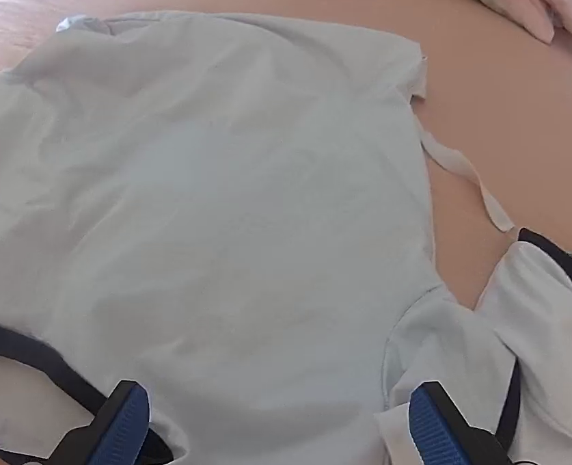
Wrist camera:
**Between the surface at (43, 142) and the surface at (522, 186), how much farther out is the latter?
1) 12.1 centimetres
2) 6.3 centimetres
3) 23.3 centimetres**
2

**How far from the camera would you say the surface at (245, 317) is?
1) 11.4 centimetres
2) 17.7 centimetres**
2

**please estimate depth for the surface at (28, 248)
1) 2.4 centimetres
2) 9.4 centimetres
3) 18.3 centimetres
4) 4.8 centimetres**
3

